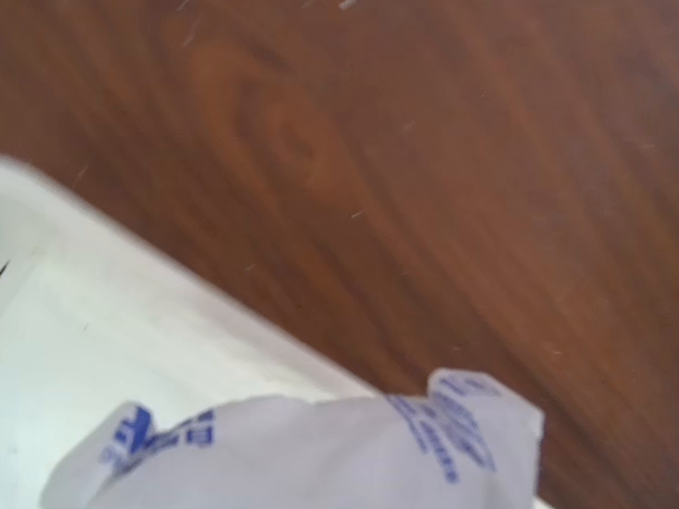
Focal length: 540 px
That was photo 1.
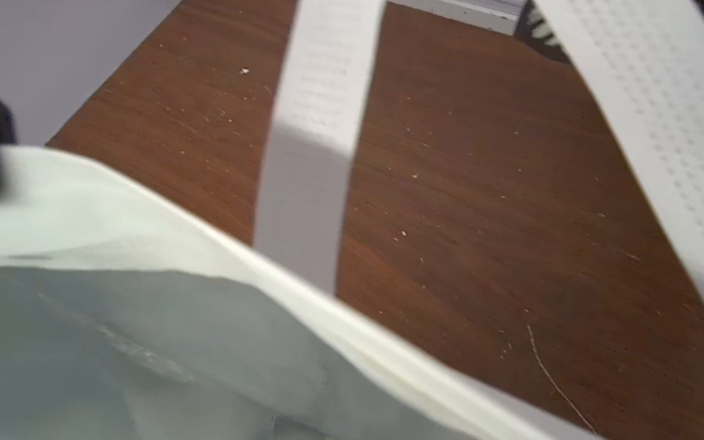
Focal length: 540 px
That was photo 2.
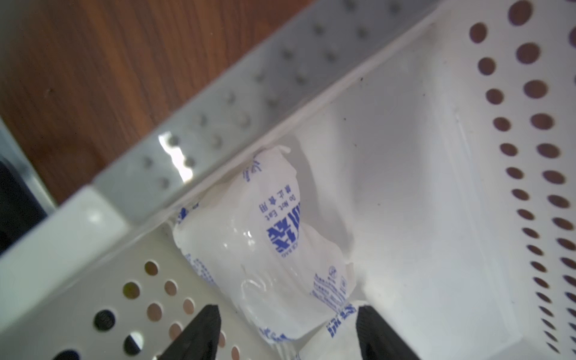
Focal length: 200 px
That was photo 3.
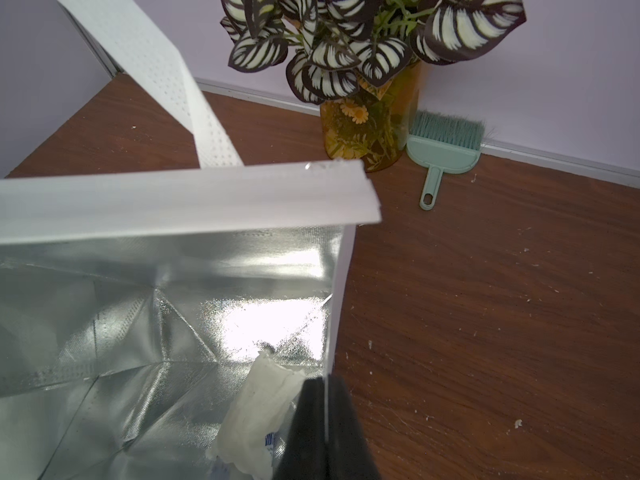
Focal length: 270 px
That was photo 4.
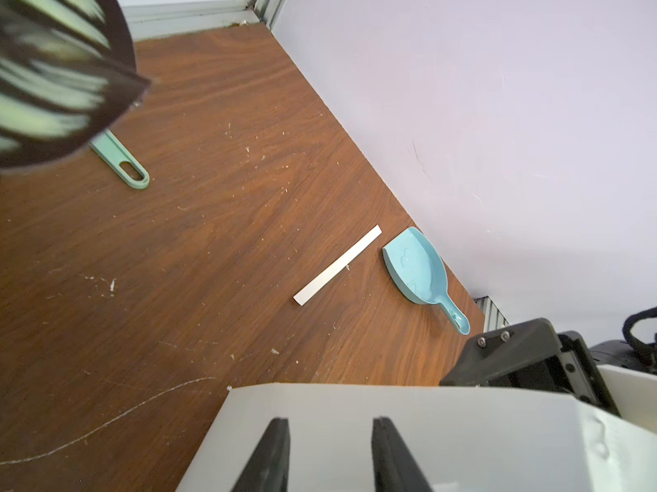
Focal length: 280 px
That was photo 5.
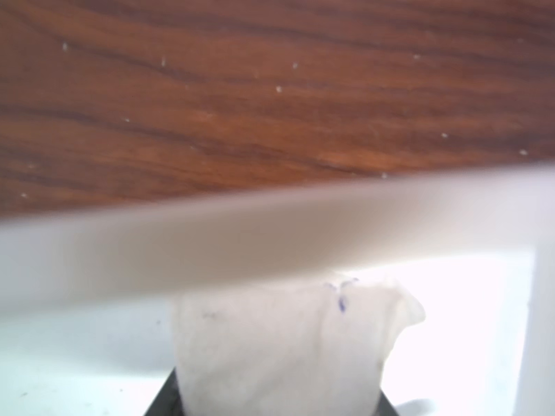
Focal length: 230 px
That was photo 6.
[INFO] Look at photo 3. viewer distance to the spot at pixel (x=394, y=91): 11.9 cm
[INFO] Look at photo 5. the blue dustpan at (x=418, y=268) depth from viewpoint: 51.3 cm
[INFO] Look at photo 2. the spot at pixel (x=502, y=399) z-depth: 8.2 cm
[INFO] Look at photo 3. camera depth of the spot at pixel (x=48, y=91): 10.2 cm
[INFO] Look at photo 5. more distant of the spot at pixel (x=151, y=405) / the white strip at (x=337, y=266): The white strip at (x=337, y=266)
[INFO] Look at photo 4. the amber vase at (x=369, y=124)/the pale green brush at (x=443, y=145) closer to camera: The amber vase
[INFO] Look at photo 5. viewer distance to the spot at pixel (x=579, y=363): 17.8 cm
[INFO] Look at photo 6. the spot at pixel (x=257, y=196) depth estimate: 9.4 cm
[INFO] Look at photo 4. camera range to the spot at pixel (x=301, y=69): 27.3 cm
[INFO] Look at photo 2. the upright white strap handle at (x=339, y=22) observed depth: 12.7 cm
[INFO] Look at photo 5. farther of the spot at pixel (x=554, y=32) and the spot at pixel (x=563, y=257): The spot at pixel (x=563, y=257)
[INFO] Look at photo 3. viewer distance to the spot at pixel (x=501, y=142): 11.8 cm
